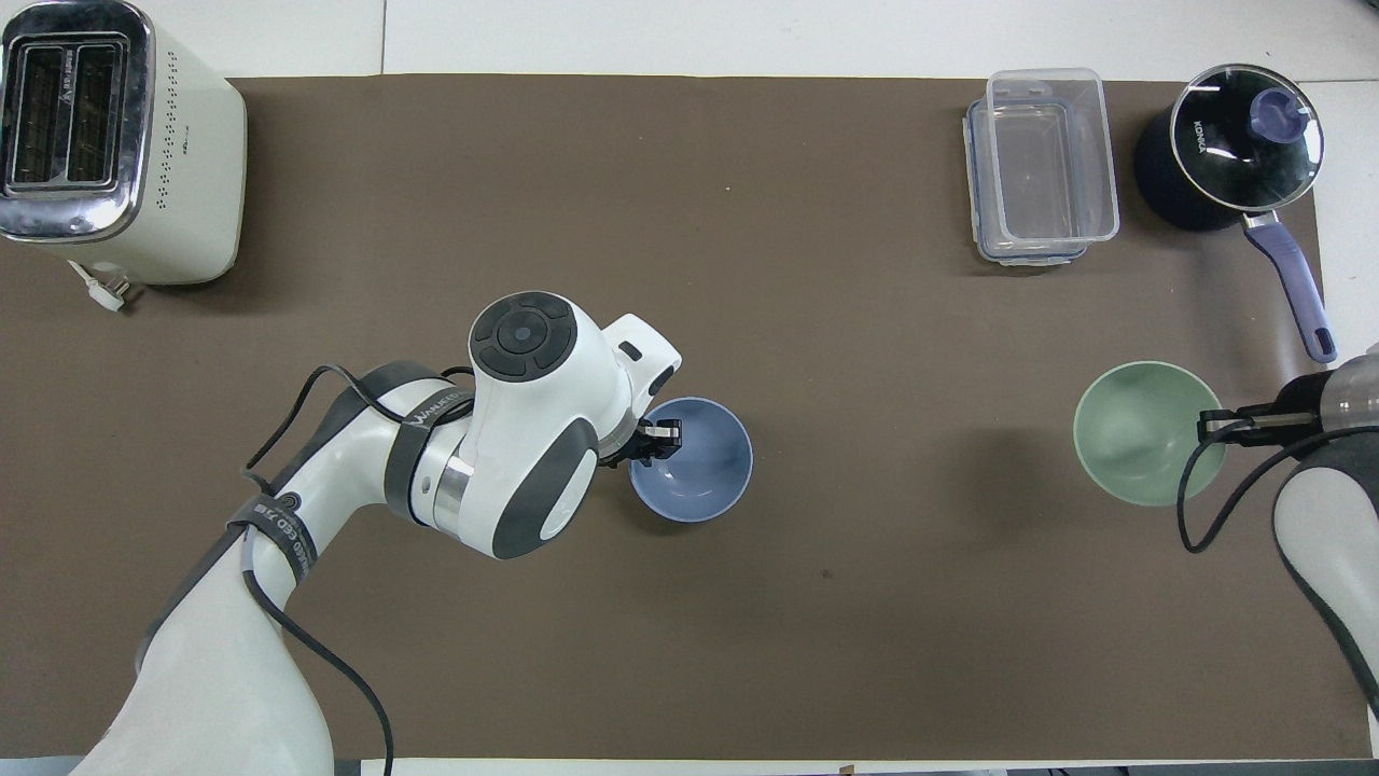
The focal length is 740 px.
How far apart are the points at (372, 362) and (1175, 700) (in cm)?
98.1
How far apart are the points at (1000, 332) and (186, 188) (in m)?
0.91
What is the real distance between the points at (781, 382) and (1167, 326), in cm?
45.8
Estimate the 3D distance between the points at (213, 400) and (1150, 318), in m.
1.09
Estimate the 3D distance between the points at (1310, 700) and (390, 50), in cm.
130.4
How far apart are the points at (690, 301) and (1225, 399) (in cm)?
62.9
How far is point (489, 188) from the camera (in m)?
0.89
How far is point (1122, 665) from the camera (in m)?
0.82
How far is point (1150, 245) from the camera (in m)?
0.88
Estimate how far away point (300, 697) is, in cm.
37.7
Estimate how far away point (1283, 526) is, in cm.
43.3
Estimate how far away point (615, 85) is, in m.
0.89
